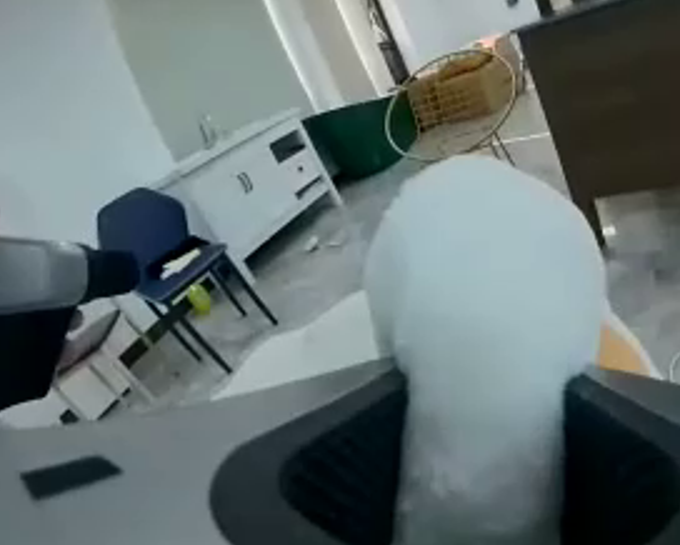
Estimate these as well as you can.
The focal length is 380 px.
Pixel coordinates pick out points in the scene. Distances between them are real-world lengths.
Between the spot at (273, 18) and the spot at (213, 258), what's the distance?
2.70 metres

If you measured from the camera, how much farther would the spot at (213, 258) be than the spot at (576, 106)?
0.93 metres

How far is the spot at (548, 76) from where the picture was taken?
0.77 metres

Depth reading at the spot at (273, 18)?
3.20 metres

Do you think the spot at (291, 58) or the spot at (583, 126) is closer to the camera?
the spot at (583, 126)

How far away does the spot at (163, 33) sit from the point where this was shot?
2.52 metres

